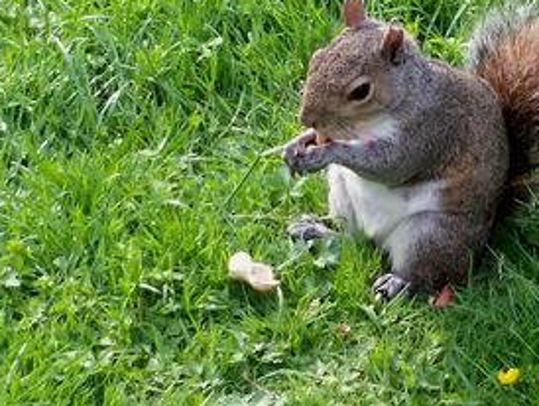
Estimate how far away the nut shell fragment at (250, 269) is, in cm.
275.8
